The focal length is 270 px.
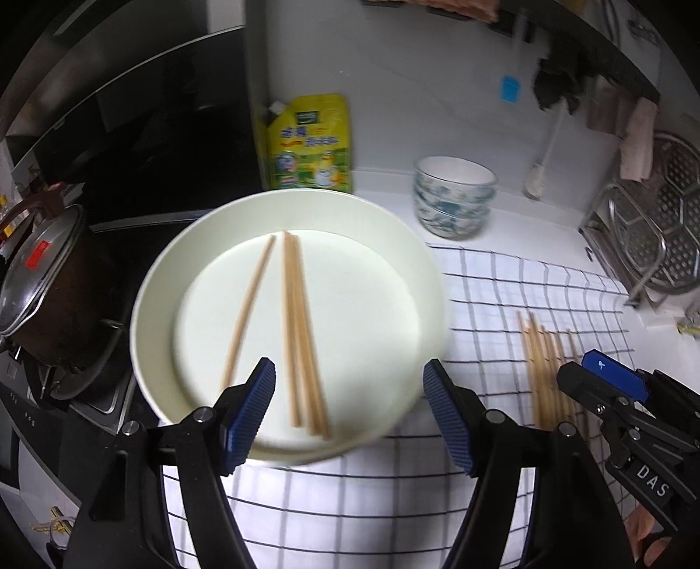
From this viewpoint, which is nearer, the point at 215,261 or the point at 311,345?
the point at 311,345

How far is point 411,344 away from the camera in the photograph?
24.9 centimetres

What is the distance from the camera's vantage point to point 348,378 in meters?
0.226

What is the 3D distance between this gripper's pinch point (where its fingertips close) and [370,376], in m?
0.107

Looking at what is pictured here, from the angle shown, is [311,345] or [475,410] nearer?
[475,410]

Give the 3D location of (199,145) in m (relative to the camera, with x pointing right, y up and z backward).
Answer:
(-0.218, 0.216, -0.302)

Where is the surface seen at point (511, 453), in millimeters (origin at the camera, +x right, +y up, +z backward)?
(45, -45, -55)

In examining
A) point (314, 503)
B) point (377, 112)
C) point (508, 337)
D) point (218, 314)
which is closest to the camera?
point (314, 503)

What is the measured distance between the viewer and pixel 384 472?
0.196 meters

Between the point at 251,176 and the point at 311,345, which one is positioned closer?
the point at 311,345

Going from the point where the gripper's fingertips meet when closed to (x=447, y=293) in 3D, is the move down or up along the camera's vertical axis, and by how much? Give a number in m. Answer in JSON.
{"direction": "up", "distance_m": 0.035}

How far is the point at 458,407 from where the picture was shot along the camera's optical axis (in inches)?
3.15

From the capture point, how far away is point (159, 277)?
0.228 meters

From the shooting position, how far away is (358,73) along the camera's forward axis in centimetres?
29.2

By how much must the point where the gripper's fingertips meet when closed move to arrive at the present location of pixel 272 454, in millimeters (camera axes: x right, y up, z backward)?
(-55, -81, -32)

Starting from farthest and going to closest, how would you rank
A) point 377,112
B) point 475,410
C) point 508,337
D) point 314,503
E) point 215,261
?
1. point 377,112
2. point 215,261
3. point 508,337
4. point 314,503
5. point 475,410

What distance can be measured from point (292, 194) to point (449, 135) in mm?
274

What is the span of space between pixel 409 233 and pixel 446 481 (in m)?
0.245

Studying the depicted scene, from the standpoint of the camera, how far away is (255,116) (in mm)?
284

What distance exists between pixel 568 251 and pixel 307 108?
53.7 cm

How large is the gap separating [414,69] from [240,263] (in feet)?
1.203

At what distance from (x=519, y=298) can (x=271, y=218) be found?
0.344 m

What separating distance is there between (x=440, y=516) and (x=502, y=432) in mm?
190

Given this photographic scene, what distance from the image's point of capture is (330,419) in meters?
0.203

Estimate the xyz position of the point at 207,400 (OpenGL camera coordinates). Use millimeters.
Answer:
(-128, -96, -203)

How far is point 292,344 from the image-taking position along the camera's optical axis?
24.2cm

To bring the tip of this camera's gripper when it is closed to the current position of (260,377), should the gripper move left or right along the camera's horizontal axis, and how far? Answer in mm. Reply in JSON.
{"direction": "left", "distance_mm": 35}
